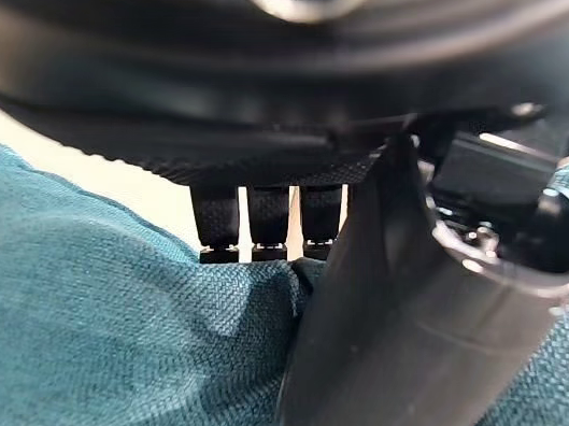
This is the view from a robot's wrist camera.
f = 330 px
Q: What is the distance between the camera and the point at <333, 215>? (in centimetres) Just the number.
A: 11.5
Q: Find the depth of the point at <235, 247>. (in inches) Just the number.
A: 4.7
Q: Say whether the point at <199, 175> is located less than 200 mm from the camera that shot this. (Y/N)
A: Y.
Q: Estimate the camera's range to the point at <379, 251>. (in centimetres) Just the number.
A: 6.5
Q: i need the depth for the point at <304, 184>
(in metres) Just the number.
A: 0.097
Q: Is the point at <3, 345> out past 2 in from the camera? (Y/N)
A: Y.
